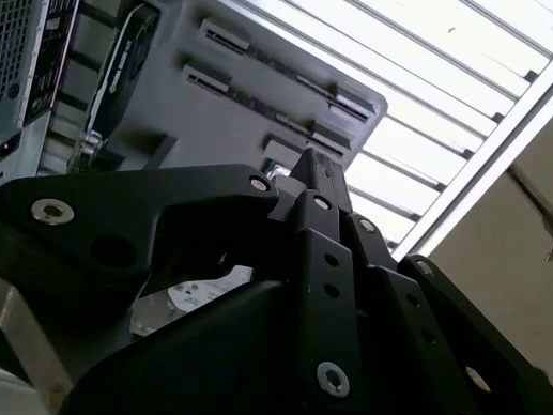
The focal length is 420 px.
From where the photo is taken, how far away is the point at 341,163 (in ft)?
1.215

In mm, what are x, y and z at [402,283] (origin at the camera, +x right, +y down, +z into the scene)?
(28, 17, 94)

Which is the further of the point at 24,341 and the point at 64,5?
the point at 64,5

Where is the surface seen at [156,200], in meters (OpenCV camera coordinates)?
(-0.024, -0.001, 0.086)

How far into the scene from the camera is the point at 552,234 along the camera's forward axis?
1.734 ft

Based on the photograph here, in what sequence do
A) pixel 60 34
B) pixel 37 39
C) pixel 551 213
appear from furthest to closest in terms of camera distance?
pixel 551 213 → pixel 60 34 → pixel 37 39

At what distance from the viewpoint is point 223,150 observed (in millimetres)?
372

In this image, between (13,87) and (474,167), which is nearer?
(13,87)

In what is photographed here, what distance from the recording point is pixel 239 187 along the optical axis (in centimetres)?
10.4

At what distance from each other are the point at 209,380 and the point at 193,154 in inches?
12.89

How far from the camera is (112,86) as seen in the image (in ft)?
0.886

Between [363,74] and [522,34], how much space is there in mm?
125

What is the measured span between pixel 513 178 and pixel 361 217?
23.96 inches

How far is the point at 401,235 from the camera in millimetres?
422

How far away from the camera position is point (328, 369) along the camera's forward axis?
6.4 centimetres

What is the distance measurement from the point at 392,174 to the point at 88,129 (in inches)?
9.91

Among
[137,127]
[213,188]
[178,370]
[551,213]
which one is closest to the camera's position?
[178,370]

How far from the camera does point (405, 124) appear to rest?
0.355 meters

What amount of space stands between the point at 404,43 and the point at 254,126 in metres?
0.138

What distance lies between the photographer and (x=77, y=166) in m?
0.310

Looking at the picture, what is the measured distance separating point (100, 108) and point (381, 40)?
21.0cm

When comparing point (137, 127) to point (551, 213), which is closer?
point (137, 127)

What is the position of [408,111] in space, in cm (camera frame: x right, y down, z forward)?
(11.1, -8.1, 34.8)
